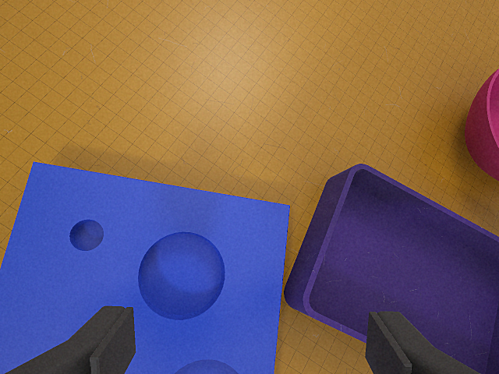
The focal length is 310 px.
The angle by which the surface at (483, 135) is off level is 73 degrees.
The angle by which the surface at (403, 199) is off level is 90 degrees.
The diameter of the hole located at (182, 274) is 4 cm.
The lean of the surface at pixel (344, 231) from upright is 90 degrees.
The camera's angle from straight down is 18 degrees.
